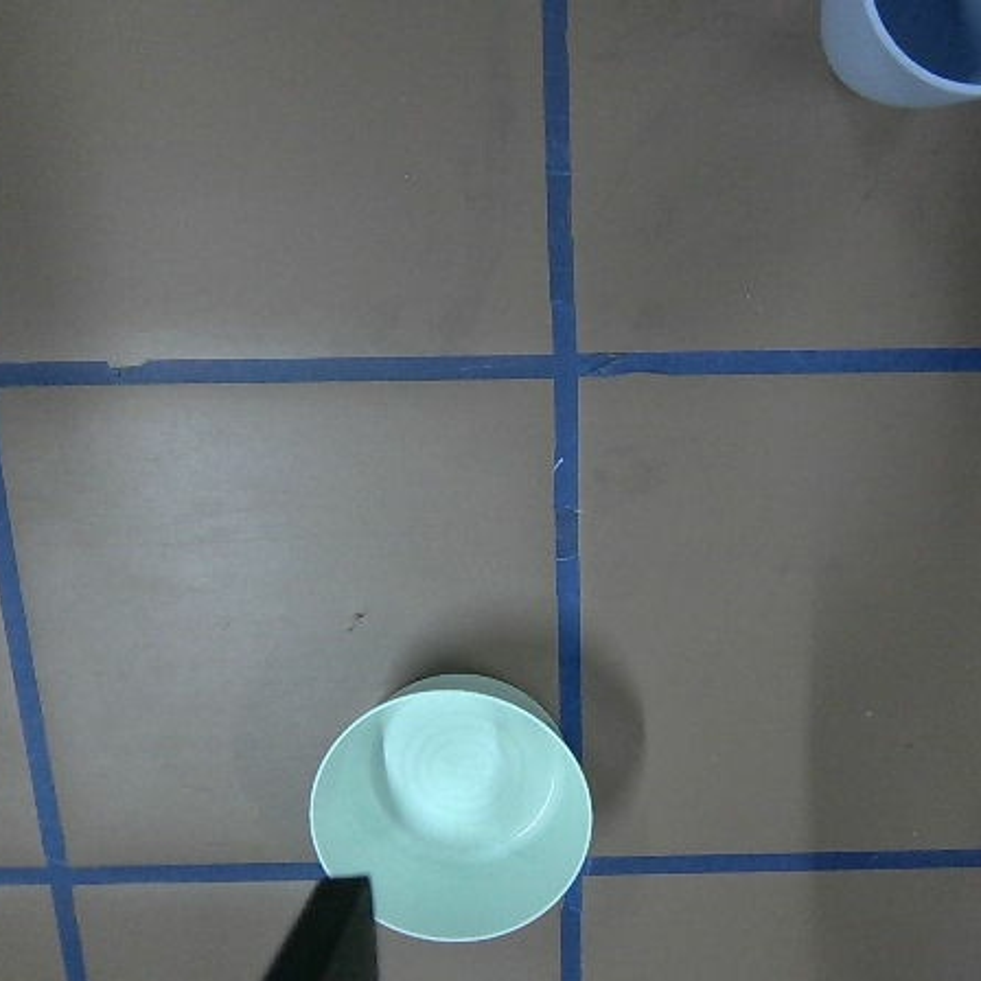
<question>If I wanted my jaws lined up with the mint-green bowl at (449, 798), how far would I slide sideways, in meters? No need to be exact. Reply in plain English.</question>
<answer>The lateral move that lines the hand up with the mint-green bowl at (449, 798) is 0.08 m to the left.</answer>
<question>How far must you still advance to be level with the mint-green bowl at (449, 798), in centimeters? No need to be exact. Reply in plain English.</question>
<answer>Along where the gripper points, the separation between its tips and the mint-green bowl at (449, 798) is 31 cm.</answer>
